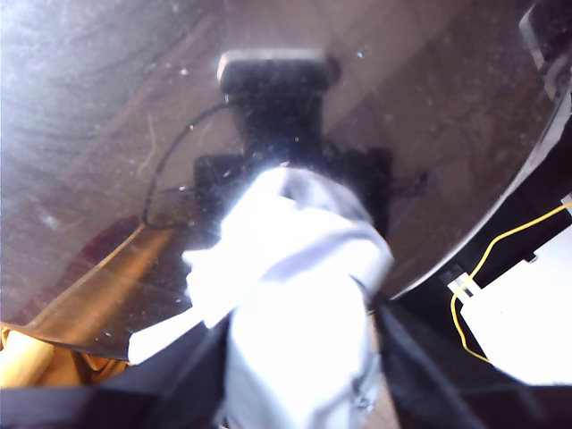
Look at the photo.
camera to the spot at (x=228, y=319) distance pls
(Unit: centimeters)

11.1 cm

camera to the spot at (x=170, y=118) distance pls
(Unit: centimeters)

13.6 cm

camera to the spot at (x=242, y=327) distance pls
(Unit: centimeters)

9.8 cm

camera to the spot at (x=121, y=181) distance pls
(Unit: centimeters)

14.3 cm

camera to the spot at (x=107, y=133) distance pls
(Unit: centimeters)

13.8 cm

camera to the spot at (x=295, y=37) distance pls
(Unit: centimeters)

12.7 cm

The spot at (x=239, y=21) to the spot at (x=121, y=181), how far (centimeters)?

6.7 cm

